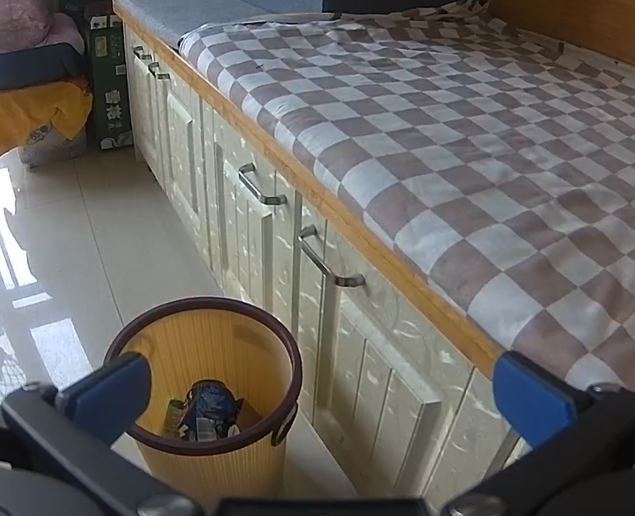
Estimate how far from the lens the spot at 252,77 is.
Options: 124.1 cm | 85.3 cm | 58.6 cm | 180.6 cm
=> 58.6 cm
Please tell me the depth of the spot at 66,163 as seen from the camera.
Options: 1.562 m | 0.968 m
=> 1.562 m
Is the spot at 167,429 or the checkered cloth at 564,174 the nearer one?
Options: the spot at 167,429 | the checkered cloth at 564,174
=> the checkered cloth at 564,174
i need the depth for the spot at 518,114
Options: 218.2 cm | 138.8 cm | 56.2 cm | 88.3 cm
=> 56.2 cm
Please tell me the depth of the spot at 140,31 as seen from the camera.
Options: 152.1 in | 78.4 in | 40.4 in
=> 40.4 in
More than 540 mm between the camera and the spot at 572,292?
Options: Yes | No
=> No
